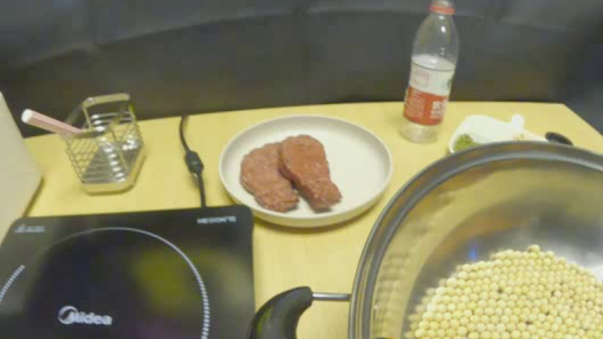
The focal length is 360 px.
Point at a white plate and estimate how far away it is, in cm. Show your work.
Position in the image: (358, 156)
Edge pixels: (220, 170), (390, 170)
Span in pixels = 390 - 220 = 170 px
Physical span ≈ 20.7 cm
Distance = focal length · physical span / span in pixels = 360 · 20.7 / 170 = 43.8 cm
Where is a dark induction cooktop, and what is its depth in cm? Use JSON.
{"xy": [113, 302], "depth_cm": 24.1}
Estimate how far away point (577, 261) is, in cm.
22.3
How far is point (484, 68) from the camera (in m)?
0.571
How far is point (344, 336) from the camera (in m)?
0.277
